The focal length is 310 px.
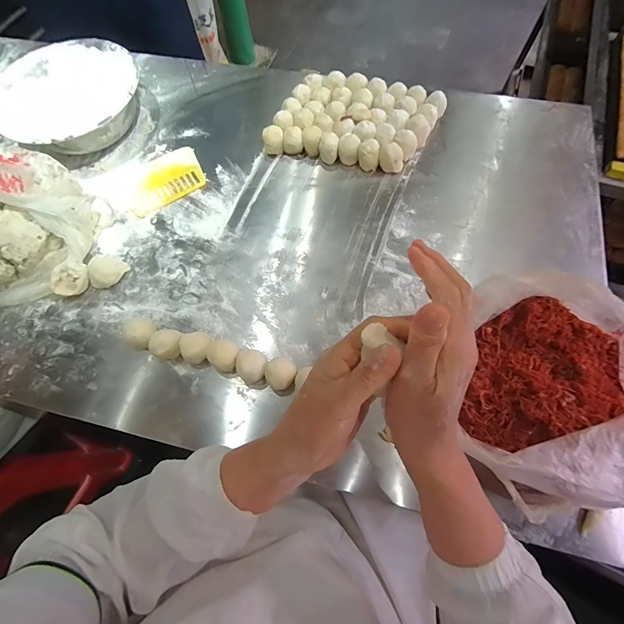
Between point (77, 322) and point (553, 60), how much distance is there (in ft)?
6.077

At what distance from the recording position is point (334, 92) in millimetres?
629

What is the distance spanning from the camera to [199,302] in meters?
0.523

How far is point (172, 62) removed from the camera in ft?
2.466

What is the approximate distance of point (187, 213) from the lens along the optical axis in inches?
23.11

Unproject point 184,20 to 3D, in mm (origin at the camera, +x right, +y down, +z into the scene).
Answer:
(-368, -841, 902)

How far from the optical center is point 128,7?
81.0 cm

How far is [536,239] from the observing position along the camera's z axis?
1.815 ft

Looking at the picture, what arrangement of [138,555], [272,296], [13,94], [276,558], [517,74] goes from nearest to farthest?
[138,555] < [276,558] < [272,296] < [13,94] < [517,74]

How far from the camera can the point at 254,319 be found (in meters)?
0.507

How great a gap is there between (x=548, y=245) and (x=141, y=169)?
0.779 meters

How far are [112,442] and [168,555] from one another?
1154mm

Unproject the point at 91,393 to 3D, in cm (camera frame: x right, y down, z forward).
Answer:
(-34.1, 12.6, 48.4)

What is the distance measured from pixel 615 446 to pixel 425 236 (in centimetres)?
37.1

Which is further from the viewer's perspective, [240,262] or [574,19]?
[574,19]

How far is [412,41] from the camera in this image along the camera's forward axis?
6.722 ft

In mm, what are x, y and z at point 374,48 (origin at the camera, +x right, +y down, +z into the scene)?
(393, -1669, 1982)

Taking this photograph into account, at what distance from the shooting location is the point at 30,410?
762mm

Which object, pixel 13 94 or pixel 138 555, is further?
pixel 13 94

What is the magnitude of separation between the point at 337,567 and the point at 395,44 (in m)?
2.698

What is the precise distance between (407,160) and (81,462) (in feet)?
4.152

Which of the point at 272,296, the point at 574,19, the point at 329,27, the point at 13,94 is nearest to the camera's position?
the point at 272,296

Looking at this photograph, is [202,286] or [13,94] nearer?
[202,286]
